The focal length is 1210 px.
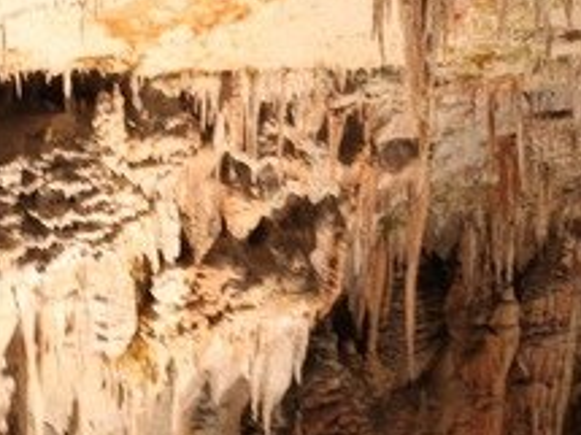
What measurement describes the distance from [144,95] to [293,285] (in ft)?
5.46

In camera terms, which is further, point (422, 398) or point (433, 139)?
point (422, 398)

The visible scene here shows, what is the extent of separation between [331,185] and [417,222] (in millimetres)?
802

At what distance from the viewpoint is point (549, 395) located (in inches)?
440

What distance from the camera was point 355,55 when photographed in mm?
7624

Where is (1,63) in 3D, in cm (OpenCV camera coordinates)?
(-169, -90, 717)

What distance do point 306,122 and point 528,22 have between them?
5.90 feet

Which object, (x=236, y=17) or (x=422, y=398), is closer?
(x=236, y=17)

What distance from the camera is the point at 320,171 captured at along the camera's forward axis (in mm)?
8446

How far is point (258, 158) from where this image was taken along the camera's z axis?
8150mm

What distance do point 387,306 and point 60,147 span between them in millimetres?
4298

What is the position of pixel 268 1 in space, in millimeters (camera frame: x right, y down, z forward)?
(-116, -1148, 6580)

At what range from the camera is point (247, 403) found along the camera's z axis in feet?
32.7

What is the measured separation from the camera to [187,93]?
779cm

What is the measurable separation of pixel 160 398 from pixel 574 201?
404 centimetres

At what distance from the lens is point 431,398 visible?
1098 centimetres

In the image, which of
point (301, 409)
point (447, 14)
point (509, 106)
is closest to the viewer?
point (447, 14)

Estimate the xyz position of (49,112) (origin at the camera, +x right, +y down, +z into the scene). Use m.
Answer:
(-1.47, -0.64, 7.48)

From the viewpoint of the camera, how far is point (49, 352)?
25.5ft

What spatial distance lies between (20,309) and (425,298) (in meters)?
4.73

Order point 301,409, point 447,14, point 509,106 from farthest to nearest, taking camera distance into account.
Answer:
1. point 301,409
2. point 509,106
3. point 447,14

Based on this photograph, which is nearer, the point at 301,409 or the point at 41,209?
the point at 41,209

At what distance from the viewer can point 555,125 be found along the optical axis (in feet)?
29.7
